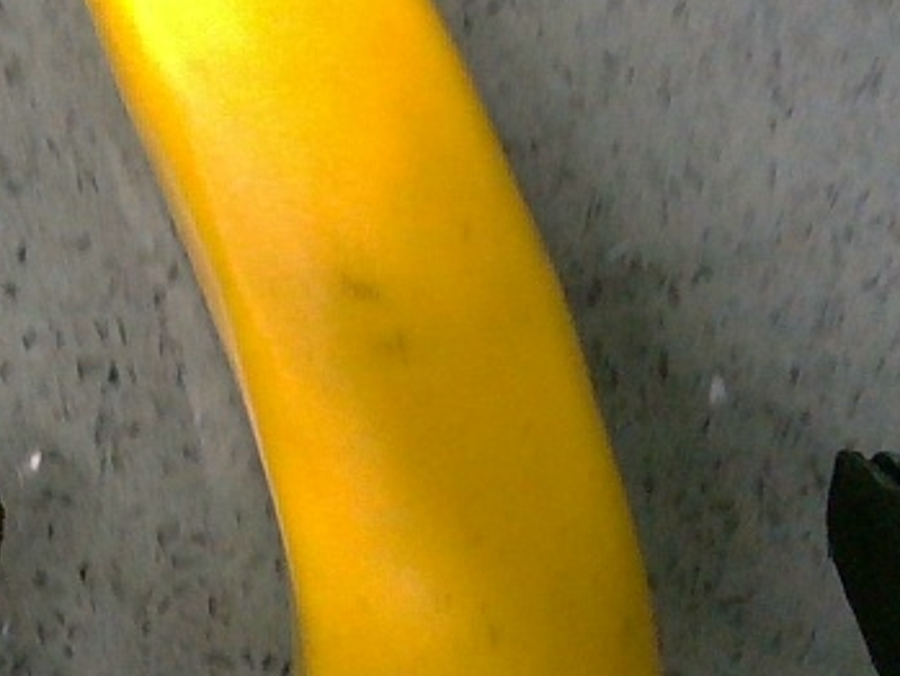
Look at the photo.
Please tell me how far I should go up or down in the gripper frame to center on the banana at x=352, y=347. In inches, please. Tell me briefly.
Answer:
Around 0.8 inches up, I think.
